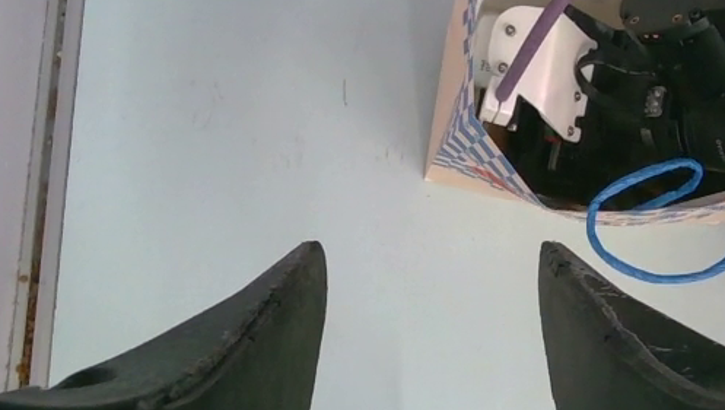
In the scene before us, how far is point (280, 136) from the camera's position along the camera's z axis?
584 millimetres

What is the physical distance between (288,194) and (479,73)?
28.4 centimetres

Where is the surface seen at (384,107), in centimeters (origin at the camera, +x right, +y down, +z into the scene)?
(2.2, -9.1, 58.4)

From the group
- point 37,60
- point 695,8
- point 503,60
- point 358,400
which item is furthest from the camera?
point 37,60

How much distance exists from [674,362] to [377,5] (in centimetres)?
56.9

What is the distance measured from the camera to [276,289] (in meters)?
0.112

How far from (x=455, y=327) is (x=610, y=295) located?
459 mm

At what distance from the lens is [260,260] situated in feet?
1.858

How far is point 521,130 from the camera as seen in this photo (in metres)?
0.367

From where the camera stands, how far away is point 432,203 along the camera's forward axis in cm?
56.8

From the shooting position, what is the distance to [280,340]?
106 mm

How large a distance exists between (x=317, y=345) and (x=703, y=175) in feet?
0.918

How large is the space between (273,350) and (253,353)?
10 mm

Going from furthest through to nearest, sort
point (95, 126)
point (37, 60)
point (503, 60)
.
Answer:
point (37, 60)
point (95, 126)
point (503, 60)

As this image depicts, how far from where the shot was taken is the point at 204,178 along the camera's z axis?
581mm

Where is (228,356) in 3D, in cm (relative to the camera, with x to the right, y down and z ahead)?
(-1.7, 2.0, 8.5)

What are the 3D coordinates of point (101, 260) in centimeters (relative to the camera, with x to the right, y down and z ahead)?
(-22.3, 4.7, 57.3)

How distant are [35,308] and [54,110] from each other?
18.6 centimetres

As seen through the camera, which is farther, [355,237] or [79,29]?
[79,29]

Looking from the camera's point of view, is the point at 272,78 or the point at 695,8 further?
the point at 272,78

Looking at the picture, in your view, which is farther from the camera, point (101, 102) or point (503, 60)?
point (101, 102)

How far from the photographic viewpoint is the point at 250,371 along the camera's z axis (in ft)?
0.294

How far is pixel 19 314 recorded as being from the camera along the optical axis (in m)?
0.612
